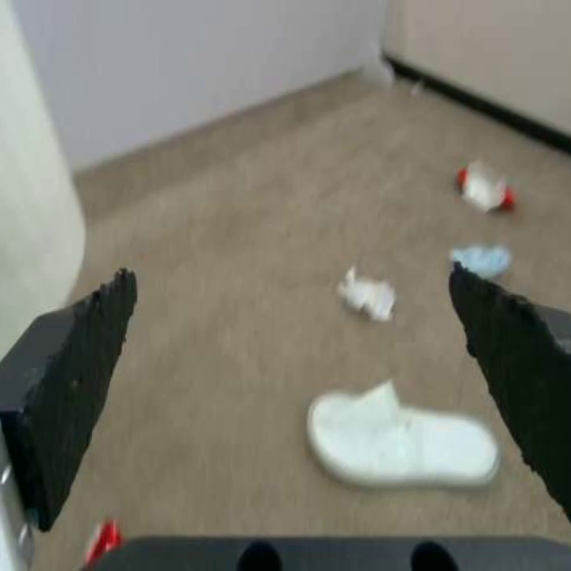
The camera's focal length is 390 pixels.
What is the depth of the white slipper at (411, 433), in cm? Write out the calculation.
Actual size ≈ 26.5 cm
Edge pixels: (308, 433), (490, 433)
Apparent size = 490 − 308 = 182 px
Distance = focal length × actual size / apparent size = 390 × 26.5 / 182 = 56.8 cm
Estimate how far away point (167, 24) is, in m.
0.909
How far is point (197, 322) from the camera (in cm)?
66.8
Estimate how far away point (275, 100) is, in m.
1.272
